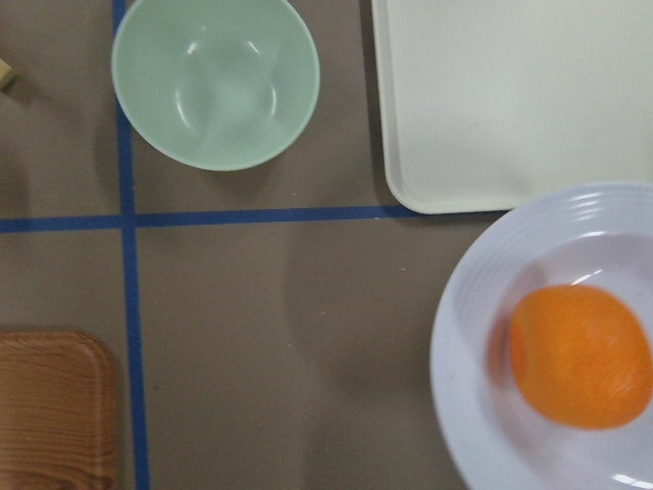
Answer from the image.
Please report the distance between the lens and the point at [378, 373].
375mm
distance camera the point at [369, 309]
377mm
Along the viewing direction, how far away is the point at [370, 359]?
375mm
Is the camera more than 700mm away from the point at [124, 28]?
No
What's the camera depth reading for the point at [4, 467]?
326mm
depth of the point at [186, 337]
359mm
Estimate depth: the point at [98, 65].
361mm
